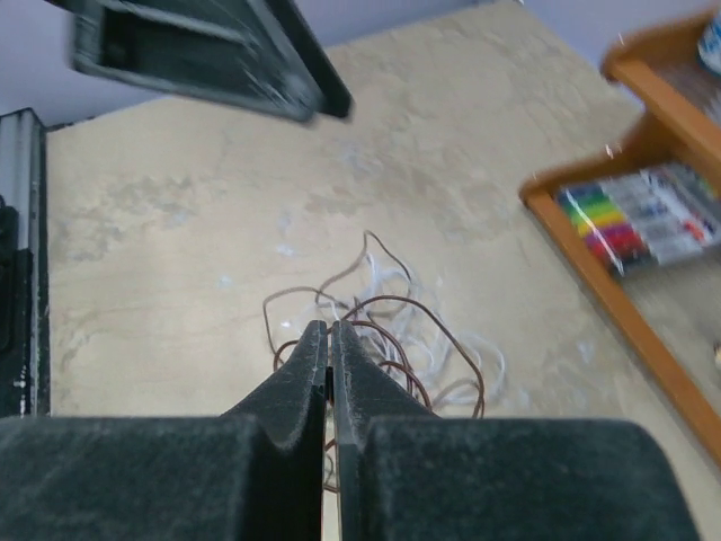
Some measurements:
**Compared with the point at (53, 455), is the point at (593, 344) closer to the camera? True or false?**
False.

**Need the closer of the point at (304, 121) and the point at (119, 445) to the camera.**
point at (119, 445)

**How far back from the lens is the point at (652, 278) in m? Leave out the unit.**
0.461

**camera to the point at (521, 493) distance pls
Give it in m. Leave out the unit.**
0.031

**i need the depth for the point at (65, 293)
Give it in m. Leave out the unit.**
0.493

